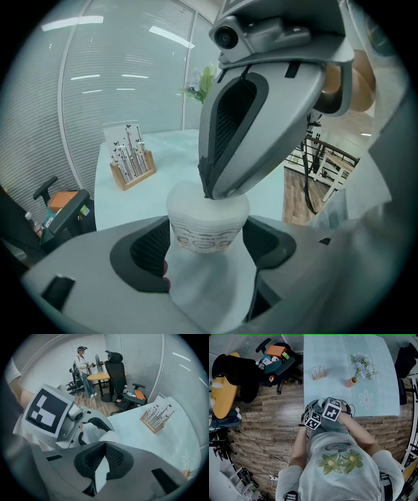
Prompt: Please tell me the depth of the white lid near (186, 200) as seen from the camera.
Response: 5.8 cm.

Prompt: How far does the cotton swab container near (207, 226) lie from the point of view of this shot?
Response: 6.4 cm.

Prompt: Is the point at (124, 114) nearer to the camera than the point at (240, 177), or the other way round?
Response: The point at (240, 177).

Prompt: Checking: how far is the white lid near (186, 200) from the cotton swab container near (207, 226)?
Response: 2.6 cm.

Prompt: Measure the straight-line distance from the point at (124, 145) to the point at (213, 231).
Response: 24.4 cm.

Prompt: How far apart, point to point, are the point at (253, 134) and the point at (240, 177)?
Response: 2.8 cm.

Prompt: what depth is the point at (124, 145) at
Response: 17.9 cm.

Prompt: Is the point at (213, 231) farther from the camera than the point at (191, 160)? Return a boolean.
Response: False

